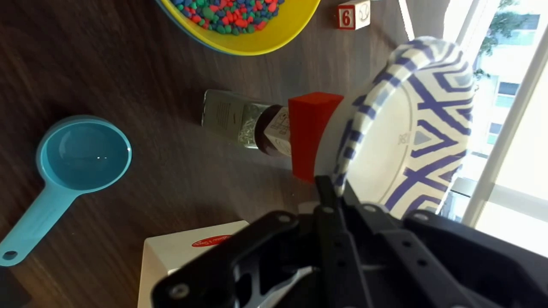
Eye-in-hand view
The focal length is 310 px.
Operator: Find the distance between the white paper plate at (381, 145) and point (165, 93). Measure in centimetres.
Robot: 19.9 centimeters
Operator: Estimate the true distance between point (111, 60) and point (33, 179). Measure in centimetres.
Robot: 11.2 centimeters
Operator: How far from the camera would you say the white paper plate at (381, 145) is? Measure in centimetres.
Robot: 21.7 centimeters
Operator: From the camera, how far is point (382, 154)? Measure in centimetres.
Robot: 22.1 centimeters
